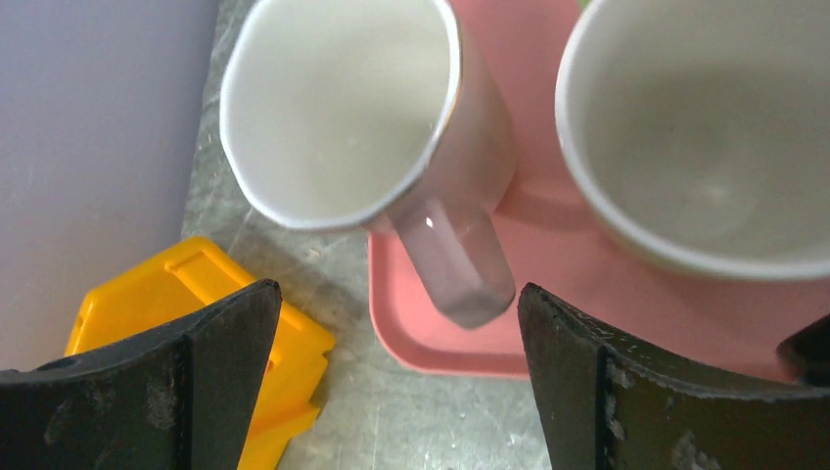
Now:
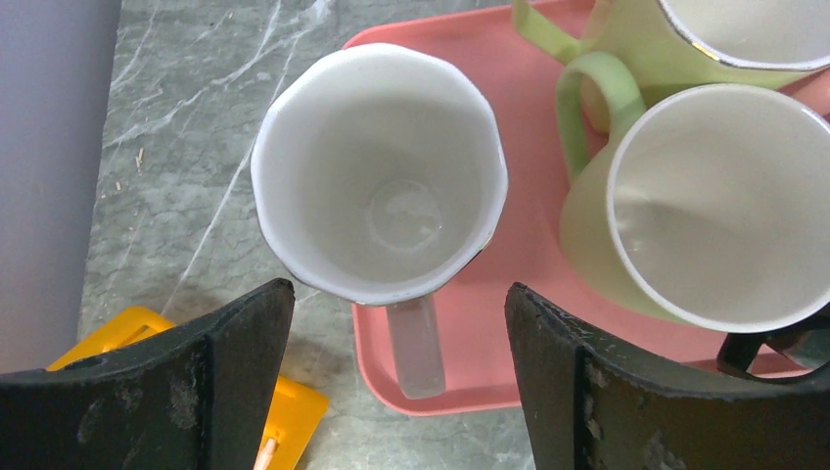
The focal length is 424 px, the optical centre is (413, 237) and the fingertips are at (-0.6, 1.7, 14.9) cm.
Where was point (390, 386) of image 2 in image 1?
[402, 339]
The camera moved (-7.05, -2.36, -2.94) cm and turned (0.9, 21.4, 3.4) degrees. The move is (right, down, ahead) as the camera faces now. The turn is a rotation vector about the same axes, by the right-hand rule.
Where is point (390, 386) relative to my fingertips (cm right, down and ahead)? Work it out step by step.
Match in image 1: (402, 339)
Lens distortion: small
With the camera's turn undone = (402, 339) rotated by (-0.9, -21.4, -3.4) degrees = (241, 360)
Parallax in x = 241 − 390 = -149 px
Pixels from centre = 241 − 413 = -172 px
Depth = (focal length × move right − pixels from centre × move ahead) / parallax = (424 × (-7.05) − (-172) × (-2.94)) / (-149) = (-2989.2 − 505.68) / (-149) = -3494.88 / (-149) = 23.5 cm
Right of the camera = (x − centre x) × depth / focal length = (390 − 413) × 23.5 / 424 = -1.3 cm
Down from the camera = (y − centre y) × depth / focal length = (386 − 237) × 23.5 / 424 = 8.3 cm
From the fingertips = (right, down, depth) − fingertips = (-1.3, 8.3, 23.5) − (-0.6, 1.7, 14.9) = (-0.7, 6.6, 8.6) cm
Would closing now pinch that exact spot? no
